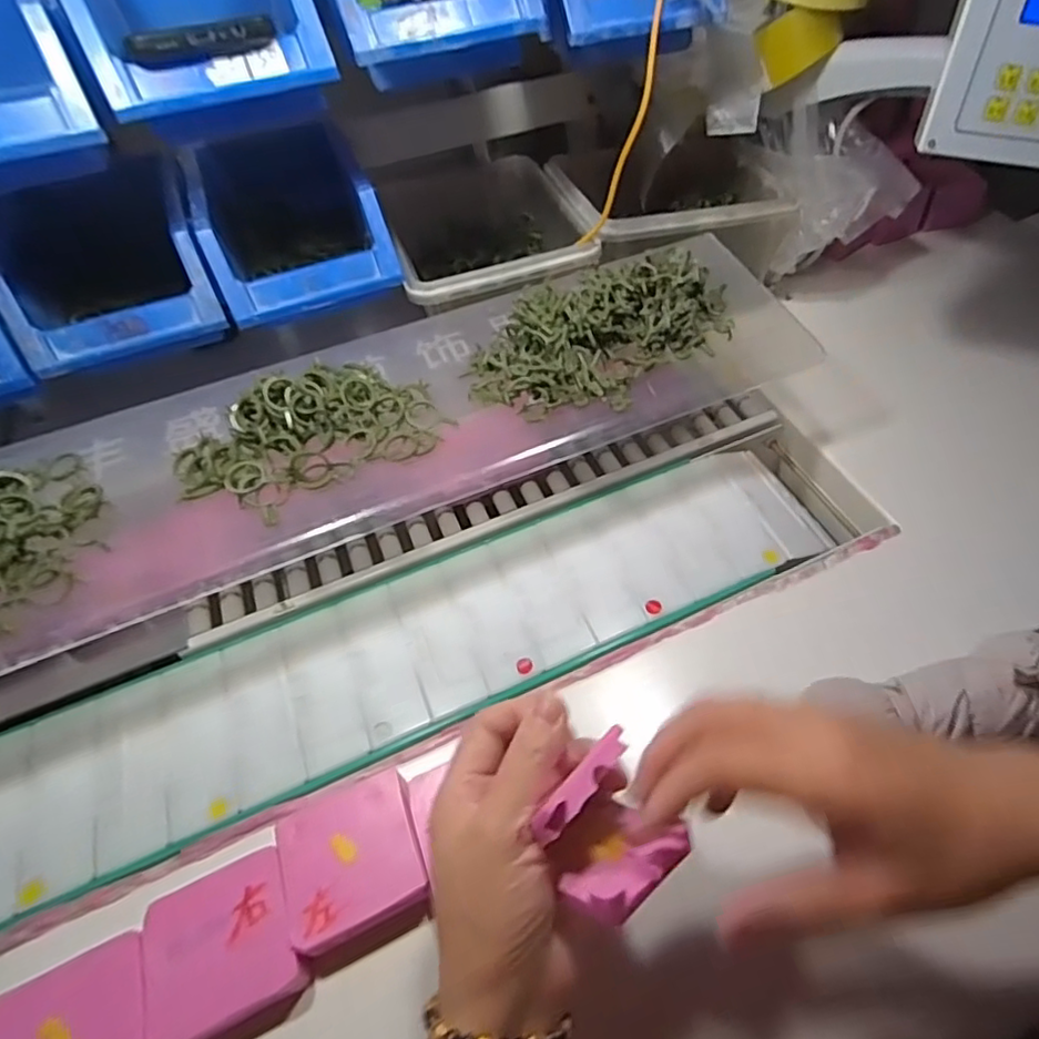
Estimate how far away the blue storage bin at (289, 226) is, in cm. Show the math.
Opposite edges: (266, 132), (314, 313)
True size ~ 14.4 cm
Apparent size = sqrt((314 - 266)**2 + (313 - 132)**2) = 187 px
Focal length ~ 650 px
Distance = focal length * true size / apparent size = 650 * 14.4 / 187 = 50.1 cm
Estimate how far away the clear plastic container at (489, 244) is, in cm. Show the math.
Opposite edges: (406, 296), (599, 241)
True size ~ 18.3 cm
Apparent size = sqrt((599 - 406)**2 + (296 - 241)**2) = 201 px
Distance = focal length * true size / apparent size = 650 * 18.3 / 201 = 59.2 cm
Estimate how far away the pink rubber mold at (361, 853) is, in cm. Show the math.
Opposite edges: (283, 891), (418, 841)
True size ~ 7.6 cm
Apparent size = sqrt((418 - 283)**2 + (891 - 841)**2) = 144 px
Distance = focal length * true size / apparent size = 650 * 7.6 / 144 = 34.3 cm
